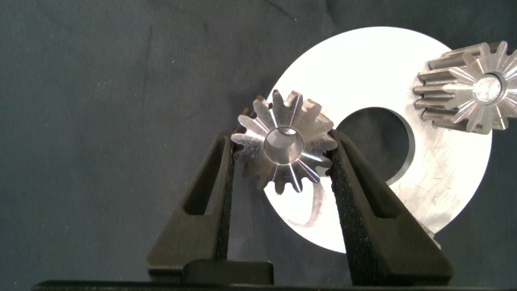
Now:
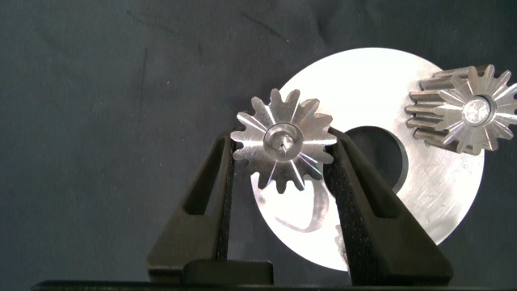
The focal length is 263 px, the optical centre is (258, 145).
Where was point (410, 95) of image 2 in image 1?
[419, 76]
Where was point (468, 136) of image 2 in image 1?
[478, 115]
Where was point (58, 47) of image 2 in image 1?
[60, 24]
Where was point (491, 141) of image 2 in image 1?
[503, 119]
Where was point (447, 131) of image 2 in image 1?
[456, 110]
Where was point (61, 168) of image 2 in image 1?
[64, 149]
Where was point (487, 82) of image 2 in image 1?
[499, 60]
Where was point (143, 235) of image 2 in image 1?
[146, 217]
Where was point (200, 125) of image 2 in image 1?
[205, 105]
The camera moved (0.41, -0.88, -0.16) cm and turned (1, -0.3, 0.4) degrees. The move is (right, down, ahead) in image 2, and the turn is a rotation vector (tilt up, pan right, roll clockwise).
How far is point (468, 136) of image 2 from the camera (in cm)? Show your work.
Same point in image 1: (478, 115)
Lens distortion: small
Corrected for the turn = (478, 115) rotated by (-1, 0.3, -0.4) degrees = (480, 118)
Disparity in y = 118 - 136 = -18 px
Pixels from centre = 118 - 145 = -27 px
Depth = (focal length · move down - pixels from centre · move ahead) / disparity = (263 · (-0.88) - (-27) · (-0.16)) / (-18) = (-231.44 - 4.32) / (-18) = -235.76 / (-18) = 13.1 cm
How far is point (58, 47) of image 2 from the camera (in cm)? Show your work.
Same point in image 1: (60, 24)
Lens distortion: small
Corrected for the turn = (60, 24) rotated by (-1, 0.3, -0.4) degrees = (63, 31)
Disparity in y = 31 - 47 = -16 px
Pixels from centre = 31 - 145 = -114 px
Depth = (focal length · move down - pixels from centre · move ahead) / disparity = (263 · (-0.88) - (-114) · (-0.16)) / (-16) = (-231.44 - 18.24) / (-16) = -249.68 / (-16) = 15.6 cm
